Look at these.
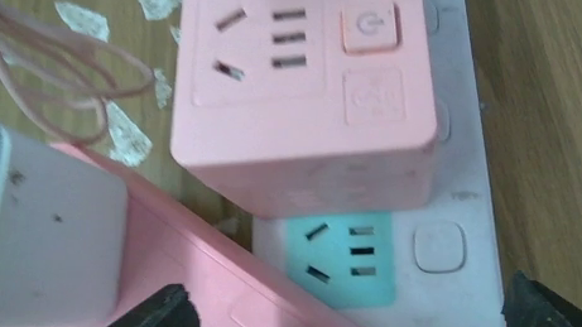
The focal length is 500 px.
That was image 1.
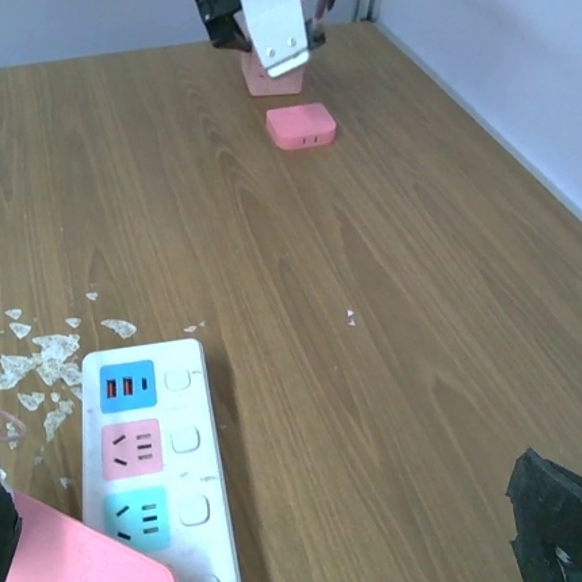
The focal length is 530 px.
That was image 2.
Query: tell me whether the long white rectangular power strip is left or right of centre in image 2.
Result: left
